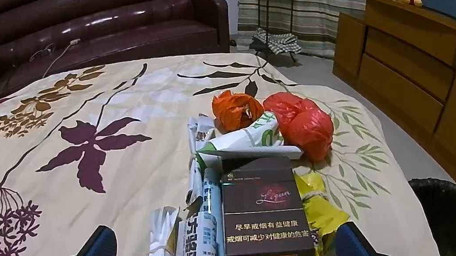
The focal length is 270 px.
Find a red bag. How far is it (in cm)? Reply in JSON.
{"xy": [305, 125], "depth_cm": 23.0}
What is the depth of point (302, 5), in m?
1.896
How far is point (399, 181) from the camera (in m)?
0.211
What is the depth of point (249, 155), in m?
0.216
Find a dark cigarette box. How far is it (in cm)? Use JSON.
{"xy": [265, 226], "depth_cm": 16.5}
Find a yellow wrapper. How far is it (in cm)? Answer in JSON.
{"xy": [324, 218], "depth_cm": 16.2}
